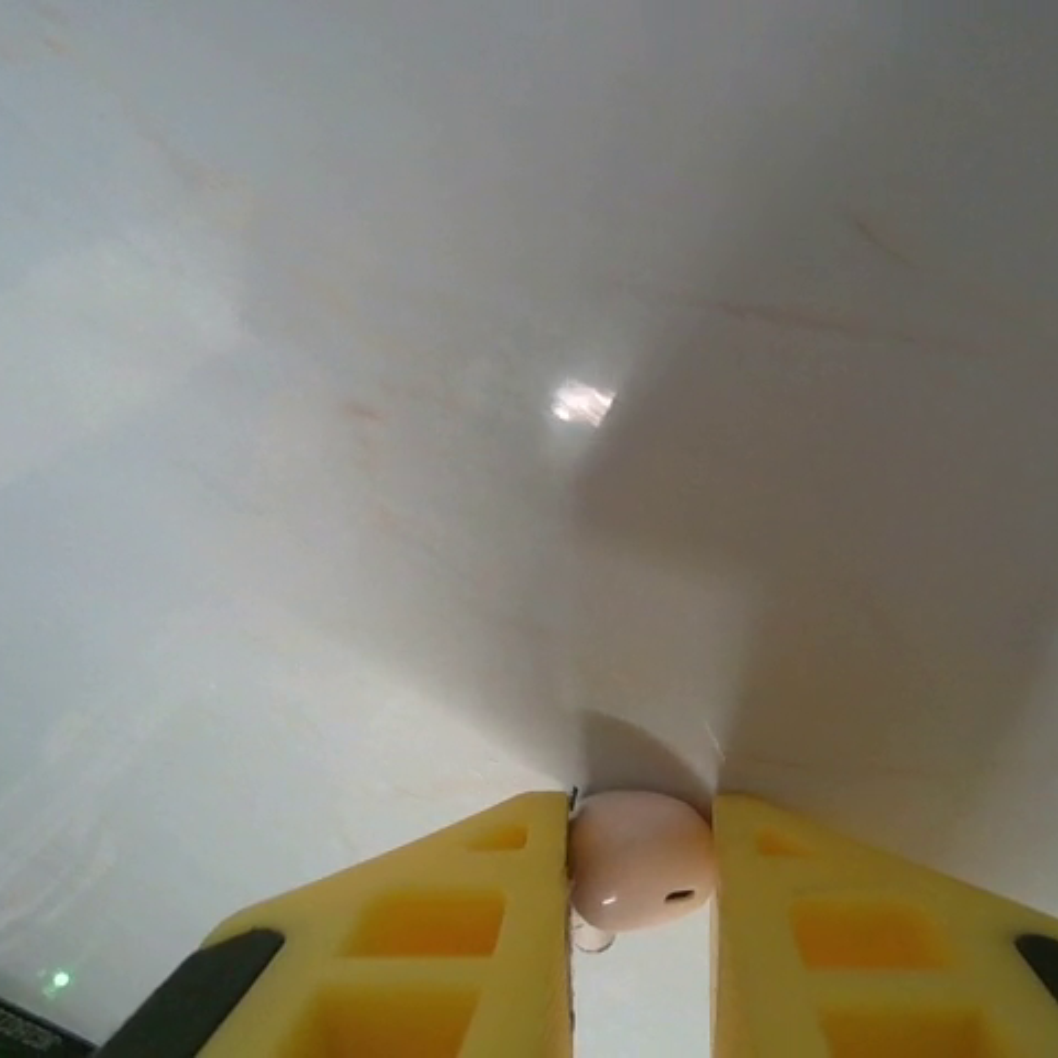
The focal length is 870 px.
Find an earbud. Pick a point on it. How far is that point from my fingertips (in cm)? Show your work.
Where the fingertips would meet: pixel (647, 838), depth ≈ 9.4 cm
Earbud: pixel (642, 847), depth ≈ 8.3 cm
Ahead = object depth − fingertip depth = 8.3 − 9.4 = -1.1 cm
Right of the fingertips ≈ -0.1 cm
Down from the fingertips ≈ -0.3 cm
Total distance = √(ahead² + right² + down²) = √((-1.1)² + (-0.1)² + (-0.3)²) = 1.1 cm
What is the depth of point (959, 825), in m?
0.08
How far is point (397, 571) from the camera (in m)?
0.09
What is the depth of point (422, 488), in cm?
7.7
